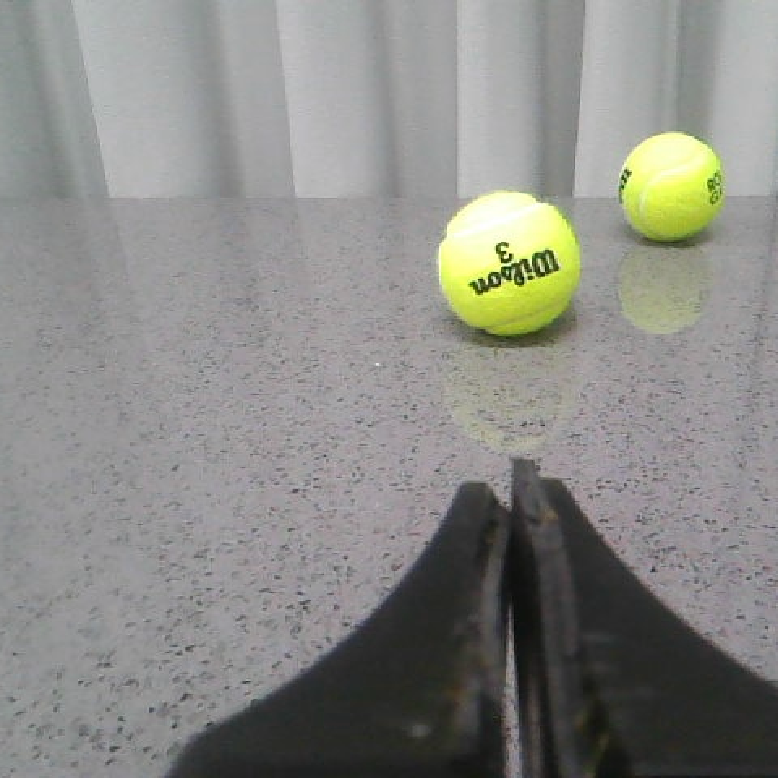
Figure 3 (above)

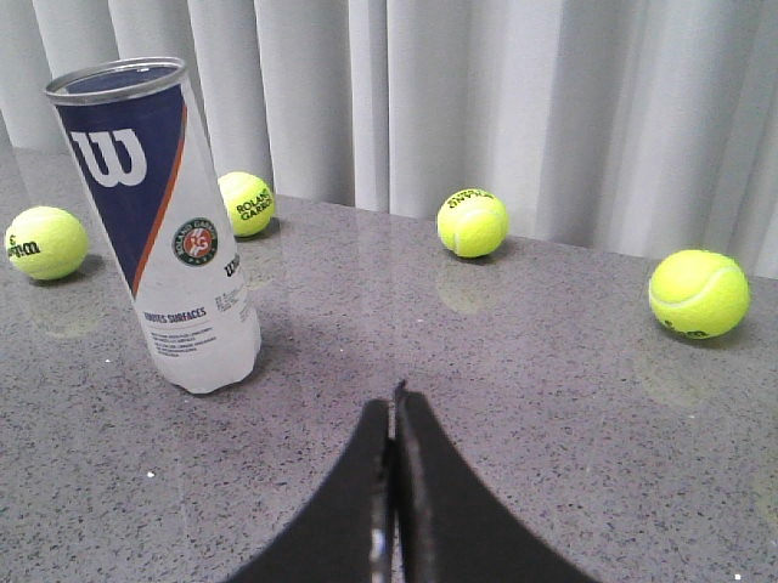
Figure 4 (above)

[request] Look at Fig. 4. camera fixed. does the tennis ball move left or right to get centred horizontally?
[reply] right
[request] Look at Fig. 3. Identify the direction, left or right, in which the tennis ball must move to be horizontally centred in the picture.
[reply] left
